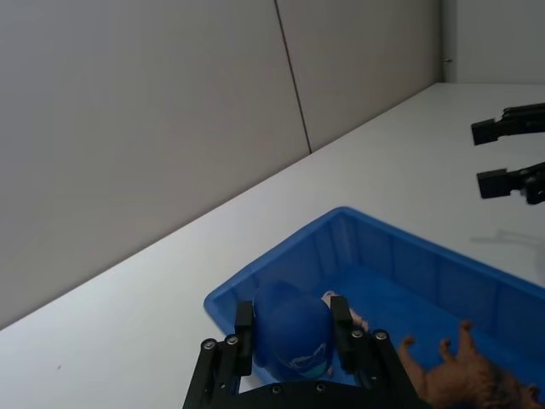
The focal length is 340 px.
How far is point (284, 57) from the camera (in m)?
0.59
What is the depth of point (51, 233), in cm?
44.8
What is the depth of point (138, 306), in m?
0.41
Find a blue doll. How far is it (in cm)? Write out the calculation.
Pixel: (294, 333)
Edges: (256, 331), (332, 330)
Apparent size = sqrt((332 - 256)^2 + (331 - 330)^2) = 76 px
True size ≈ 3.6 cm
Distance from the camera = focal length * true size / apparent size = 340 * 3.6 / 76 = 16.1 cm
